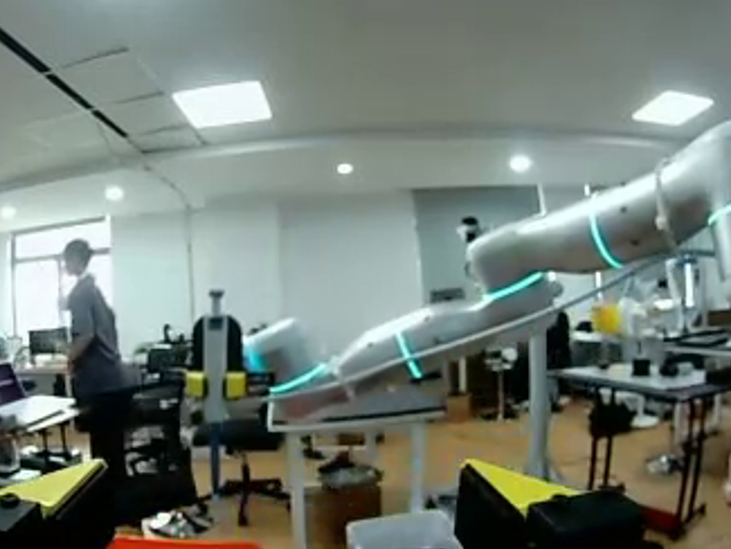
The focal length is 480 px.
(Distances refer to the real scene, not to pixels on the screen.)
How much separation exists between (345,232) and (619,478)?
3.867 m

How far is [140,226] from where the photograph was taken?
5129 mm

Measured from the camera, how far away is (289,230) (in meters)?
5.360

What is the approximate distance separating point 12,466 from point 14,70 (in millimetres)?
2341

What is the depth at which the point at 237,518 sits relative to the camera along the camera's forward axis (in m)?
2.375

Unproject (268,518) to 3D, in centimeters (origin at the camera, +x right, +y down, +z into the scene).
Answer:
(-50.3, 137.9, 240.6)

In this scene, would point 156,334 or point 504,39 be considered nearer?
point 504,39

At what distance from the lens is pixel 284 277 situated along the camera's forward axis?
527.7cm

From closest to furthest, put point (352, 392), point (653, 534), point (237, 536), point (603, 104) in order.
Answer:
point (352, 392) < point (653, 534) < point (237, 536) < point (603, 104)

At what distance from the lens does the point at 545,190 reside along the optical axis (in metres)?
5.849

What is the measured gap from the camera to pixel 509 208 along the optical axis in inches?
227.32

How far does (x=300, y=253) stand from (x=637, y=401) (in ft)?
12.721

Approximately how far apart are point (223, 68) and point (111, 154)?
167.2cm

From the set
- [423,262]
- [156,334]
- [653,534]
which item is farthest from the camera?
[423,262]

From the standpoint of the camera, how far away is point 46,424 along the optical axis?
1.644 meters

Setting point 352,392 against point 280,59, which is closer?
point 352,392

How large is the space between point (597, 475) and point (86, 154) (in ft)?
15.085

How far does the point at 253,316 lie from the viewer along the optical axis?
5149 millimetres

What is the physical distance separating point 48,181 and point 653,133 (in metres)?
5.929

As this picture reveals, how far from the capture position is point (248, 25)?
2.206 meters

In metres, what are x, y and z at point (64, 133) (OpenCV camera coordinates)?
(-2.214, -1.102, 2.962)

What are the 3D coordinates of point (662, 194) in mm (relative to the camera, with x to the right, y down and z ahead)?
(332, -89, 450)

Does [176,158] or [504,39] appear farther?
[176,158]
